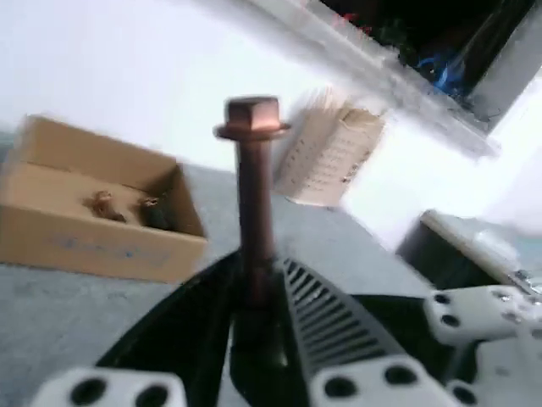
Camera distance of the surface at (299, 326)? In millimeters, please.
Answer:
Roughly 92 millimeters
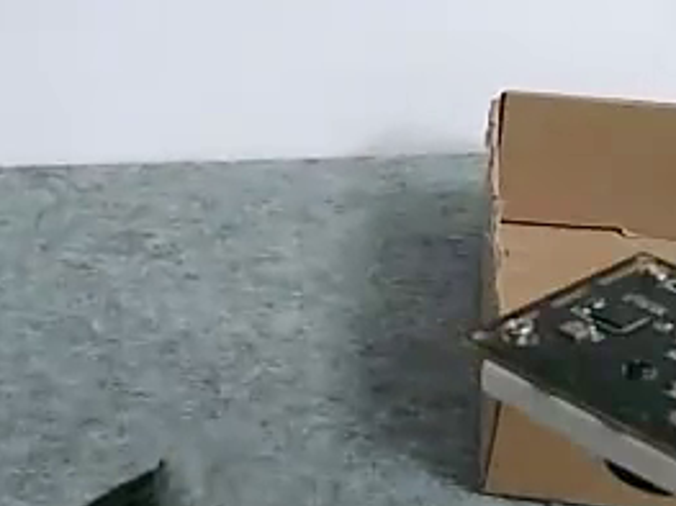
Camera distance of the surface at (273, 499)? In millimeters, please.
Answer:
Roughly 305 millimeters
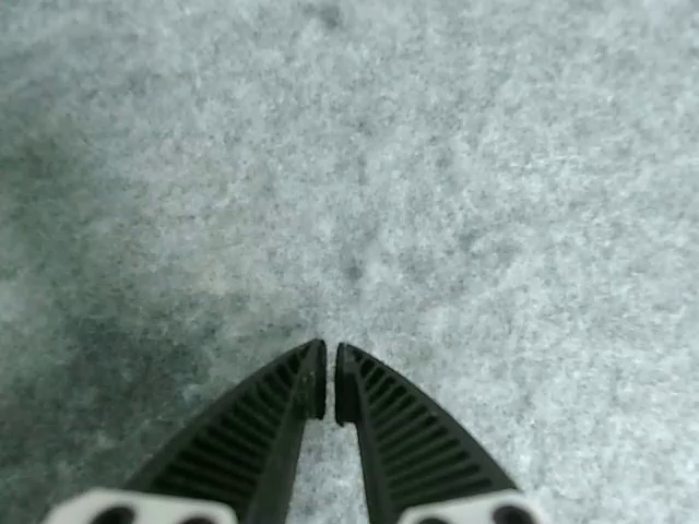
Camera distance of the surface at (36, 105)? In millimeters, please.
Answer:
Roughly 144 millimeters
